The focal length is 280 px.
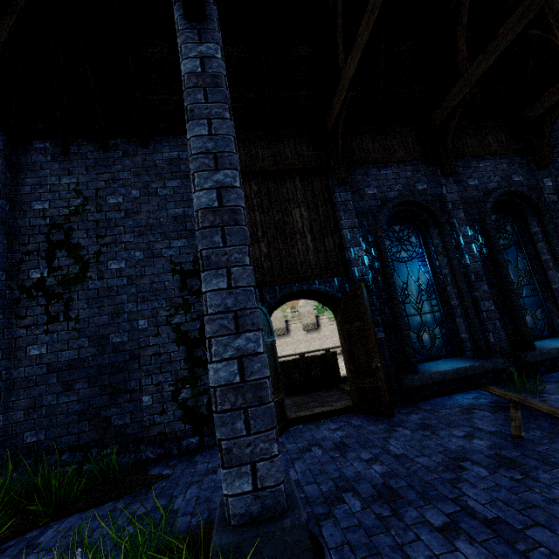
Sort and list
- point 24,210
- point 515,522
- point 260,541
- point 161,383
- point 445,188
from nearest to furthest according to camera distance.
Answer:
point 260,541 → point 515,522 → point 161,383 → point 24,210 → point 445,188

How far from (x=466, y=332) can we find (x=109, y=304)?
799 cm

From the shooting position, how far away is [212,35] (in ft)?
10.2

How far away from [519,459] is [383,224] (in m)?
4.88

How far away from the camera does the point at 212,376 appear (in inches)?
90.4

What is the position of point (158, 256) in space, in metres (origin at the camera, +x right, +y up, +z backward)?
(-2.66, 0.51, -6.16)

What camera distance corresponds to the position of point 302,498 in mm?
3189

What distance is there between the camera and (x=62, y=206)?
6.16 m

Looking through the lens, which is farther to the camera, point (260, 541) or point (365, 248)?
point (365, 248)

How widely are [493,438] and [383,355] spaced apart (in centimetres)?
245

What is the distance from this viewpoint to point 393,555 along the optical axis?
2197mm

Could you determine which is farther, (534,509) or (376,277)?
(376,277)

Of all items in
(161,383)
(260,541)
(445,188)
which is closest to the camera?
(260,541)

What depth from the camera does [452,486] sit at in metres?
2.96

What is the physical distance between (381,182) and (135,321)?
6753 millimetres

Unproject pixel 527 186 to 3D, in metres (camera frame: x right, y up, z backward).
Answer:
(6.99, 2.62, -7.87)

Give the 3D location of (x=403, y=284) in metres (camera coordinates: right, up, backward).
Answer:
(3.18, -0.12, -7.14)

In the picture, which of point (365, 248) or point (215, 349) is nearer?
point (215, 349)

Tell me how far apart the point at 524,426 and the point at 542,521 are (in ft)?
7.43

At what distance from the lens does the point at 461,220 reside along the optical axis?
725cm

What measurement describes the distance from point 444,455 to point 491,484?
765 mm

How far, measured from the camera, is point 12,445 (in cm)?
504

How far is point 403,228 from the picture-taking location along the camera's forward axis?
7.52 m
